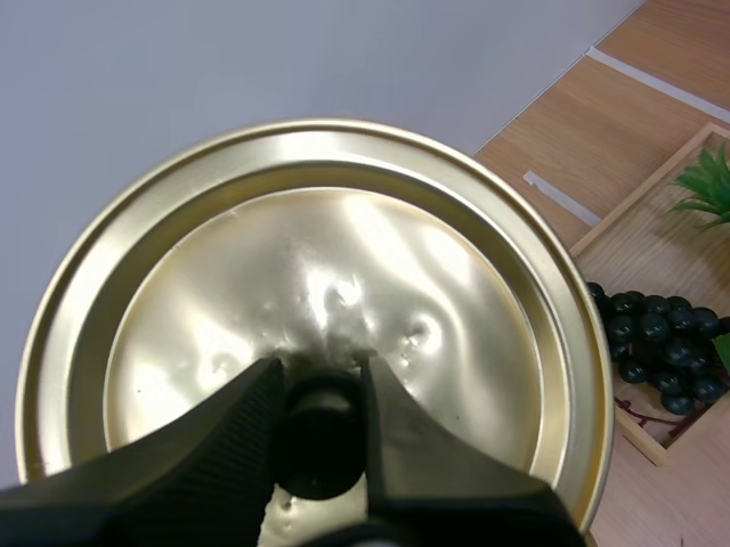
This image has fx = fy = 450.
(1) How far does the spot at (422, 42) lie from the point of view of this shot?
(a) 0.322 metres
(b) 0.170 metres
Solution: a
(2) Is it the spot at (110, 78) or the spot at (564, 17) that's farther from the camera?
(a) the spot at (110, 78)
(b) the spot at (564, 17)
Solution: b
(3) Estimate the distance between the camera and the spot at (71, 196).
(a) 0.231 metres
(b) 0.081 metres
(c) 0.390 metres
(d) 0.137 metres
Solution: a
